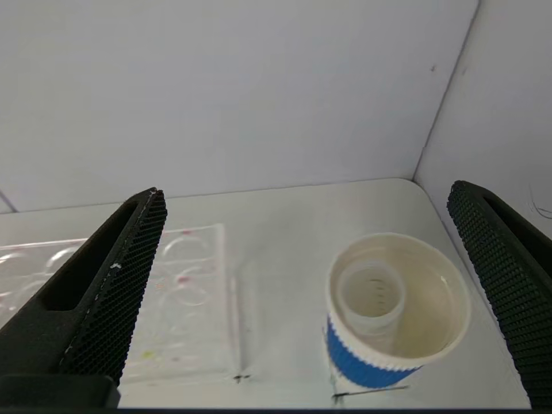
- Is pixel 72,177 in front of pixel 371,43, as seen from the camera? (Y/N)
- N.
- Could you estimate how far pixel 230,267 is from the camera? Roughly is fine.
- Around 32 cm.
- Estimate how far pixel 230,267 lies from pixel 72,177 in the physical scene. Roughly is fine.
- Around 16 cm.
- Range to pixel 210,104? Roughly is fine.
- Around 30 cm.
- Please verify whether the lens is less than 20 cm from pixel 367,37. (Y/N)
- N.
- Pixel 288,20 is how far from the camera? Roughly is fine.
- Around 26 cm.
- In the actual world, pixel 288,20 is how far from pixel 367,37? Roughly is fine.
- Around 6 cm.
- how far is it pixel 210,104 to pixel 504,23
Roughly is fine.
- Around 21 cm.
